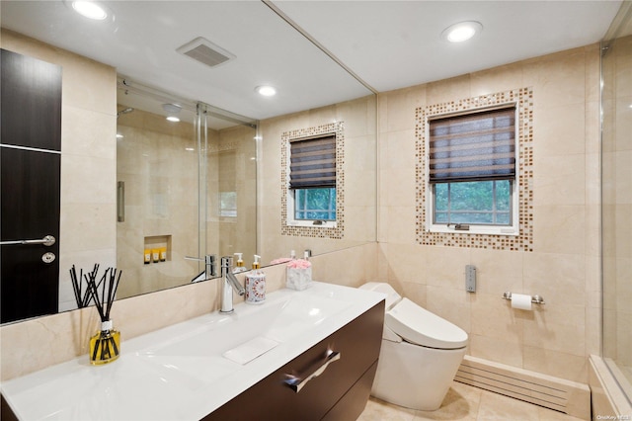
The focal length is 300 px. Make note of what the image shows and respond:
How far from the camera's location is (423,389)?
182 cm

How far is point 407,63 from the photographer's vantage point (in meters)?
2.05

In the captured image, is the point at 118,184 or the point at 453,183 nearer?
the point at 118,184

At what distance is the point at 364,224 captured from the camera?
241cm

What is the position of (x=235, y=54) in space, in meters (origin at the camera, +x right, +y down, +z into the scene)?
(-0.40, -0.76, 1.50)

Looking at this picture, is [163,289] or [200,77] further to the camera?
[200,77]

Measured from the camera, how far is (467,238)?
218 cm

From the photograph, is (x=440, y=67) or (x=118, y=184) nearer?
(x=118, y=184)

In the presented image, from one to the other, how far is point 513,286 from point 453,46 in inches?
62.1

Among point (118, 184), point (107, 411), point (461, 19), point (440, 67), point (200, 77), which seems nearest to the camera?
point (107, 411)

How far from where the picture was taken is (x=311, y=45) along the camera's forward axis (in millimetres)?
1835

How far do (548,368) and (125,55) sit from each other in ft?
9.06

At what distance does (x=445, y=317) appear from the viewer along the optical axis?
226 centimetres

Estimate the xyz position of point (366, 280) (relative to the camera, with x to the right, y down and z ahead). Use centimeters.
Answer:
(40, 55, 243)

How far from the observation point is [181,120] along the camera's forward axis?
1.22m

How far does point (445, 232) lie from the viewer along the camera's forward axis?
2254mm

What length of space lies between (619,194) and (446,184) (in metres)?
0.95

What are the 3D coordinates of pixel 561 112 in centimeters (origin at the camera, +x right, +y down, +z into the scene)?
(151, -61, 188)

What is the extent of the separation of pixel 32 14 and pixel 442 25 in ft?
5.67

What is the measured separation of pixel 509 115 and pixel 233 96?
1.81m

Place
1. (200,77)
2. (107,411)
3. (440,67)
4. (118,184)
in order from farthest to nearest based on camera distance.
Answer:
(440,67), (200,77), (118,184), (107,411)

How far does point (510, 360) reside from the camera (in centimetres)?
204

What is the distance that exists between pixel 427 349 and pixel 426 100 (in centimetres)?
175
